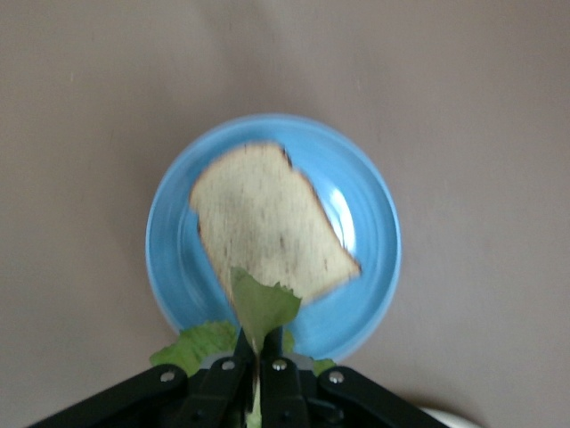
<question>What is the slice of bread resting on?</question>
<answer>The slice of bread is resting on a round plate.</answer>
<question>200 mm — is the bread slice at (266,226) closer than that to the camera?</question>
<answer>no</answer>
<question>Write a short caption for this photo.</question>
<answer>A robot gripper holds a piece of lettuce near a slice of bread on a plate.</answer>
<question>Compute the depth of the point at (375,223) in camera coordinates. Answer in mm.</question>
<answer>264</answer>
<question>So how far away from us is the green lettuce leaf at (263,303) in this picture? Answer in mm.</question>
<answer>145</answer>
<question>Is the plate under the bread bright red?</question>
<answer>No, it's blue.</answer>
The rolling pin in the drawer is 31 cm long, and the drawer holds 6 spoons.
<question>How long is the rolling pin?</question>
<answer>31 cm</answer>
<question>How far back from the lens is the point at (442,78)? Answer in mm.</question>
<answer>278</answer>
